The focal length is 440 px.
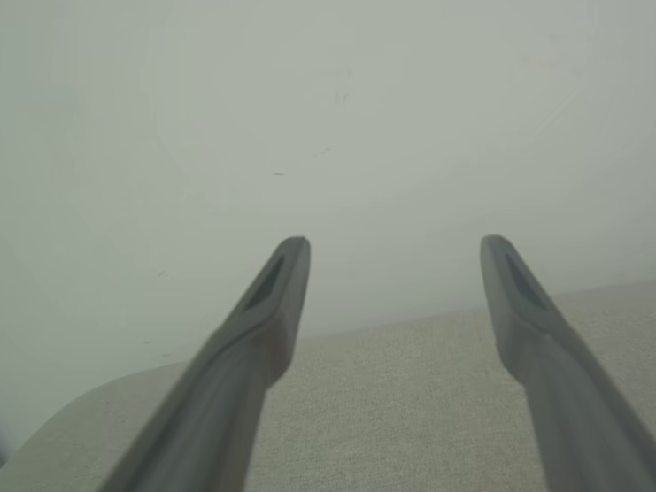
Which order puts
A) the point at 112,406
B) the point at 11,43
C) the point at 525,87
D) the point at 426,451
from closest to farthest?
the point at 426,451 → the point at 112,406 → the point at 525,87 → the point at 11,43

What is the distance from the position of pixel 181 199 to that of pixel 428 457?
1.660ft

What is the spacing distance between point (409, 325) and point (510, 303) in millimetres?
419

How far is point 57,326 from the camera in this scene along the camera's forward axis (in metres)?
0.770

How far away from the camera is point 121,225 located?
0.692m

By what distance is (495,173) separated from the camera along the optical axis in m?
0.601

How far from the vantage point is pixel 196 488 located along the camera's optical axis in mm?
67

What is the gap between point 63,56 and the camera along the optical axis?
24.09 inches

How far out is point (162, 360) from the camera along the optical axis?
773 mm

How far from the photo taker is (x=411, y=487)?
28.5cm

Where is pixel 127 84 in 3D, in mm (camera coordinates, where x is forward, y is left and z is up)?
(615, 263, 216)

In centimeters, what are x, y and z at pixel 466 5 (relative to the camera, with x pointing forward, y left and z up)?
(52.6, -17.8, 31.5)

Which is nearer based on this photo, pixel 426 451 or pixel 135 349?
pixel 426 451

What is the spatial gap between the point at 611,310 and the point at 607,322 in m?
0.028

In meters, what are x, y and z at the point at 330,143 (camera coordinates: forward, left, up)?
(0.612, -0.004, 0.144)

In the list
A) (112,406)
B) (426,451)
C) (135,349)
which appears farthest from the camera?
(135,349)

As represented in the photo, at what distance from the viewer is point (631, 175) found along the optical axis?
0.581m

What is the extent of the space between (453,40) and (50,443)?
630mm

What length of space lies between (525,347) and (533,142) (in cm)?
59.2

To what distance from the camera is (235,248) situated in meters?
0.686

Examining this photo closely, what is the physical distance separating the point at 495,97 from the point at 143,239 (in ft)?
1.803

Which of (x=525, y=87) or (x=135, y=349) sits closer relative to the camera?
(x=525, y=87)
